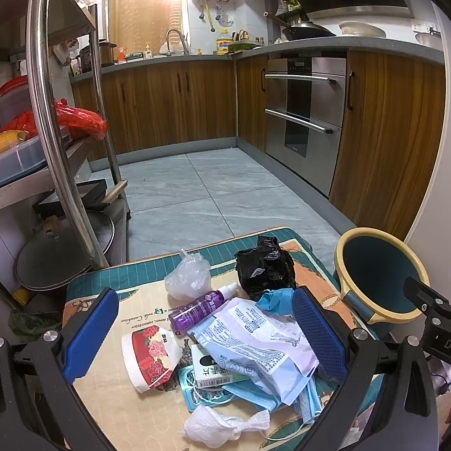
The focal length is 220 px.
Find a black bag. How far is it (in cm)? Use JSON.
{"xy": [264, 267], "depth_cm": 31.3}
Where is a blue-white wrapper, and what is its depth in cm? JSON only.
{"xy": [255, 348], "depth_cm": 22.0}
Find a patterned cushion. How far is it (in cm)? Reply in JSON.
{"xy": [136, 313], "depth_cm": 33.2}
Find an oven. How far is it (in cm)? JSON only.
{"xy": [304, 113], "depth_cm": 78.9}
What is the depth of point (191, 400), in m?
0.21
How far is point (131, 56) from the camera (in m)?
1.40
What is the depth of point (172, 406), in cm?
20.9
